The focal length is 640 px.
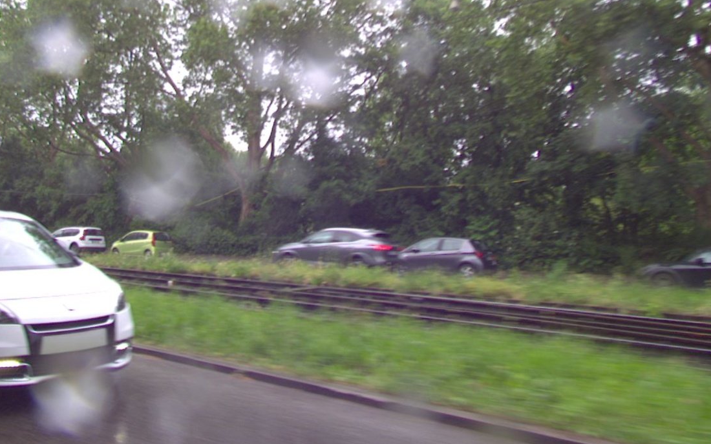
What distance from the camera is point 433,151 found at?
3015cm

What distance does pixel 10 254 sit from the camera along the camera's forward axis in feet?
23.8

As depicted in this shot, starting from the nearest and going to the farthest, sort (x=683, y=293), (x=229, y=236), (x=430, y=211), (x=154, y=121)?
(x=683, y=293), (x=430, y=211), (x=229, y=236), (x=154, y=121)

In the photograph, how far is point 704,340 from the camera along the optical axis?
928 centimetres

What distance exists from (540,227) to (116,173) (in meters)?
24.5

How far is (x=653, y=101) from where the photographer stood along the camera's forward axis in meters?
30.7

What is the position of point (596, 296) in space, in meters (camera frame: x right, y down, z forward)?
(4.63, 1.39, 13.38)

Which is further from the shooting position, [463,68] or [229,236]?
[229,236]

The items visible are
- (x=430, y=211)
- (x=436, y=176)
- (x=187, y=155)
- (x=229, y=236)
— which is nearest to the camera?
(x=436, y=176)

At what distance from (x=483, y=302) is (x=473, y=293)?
4.71 feet

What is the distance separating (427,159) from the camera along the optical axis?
2865cm

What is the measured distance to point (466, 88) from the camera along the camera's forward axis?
1160 inches

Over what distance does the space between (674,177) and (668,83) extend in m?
7.60

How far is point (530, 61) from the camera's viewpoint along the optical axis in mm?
24392

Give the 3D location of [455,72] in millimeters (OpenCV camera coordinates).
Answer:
(4565, -6767, 30808)

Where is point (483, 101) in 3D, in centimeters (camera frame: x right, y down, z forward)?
(539, -503, 2857)

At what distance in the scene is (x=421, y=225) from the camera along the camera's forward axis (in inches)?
1197

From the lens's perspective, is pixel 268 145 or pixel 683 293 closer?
pixel 683 293

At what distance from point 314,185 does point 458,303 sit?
63.4 ft

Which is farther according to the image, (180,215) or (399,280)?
(180,215)

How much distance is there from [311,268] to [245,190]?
19891 millimetres

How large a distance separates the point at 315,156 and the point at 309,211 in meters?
3.09

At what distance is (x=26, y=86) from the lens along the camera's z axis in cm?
3380
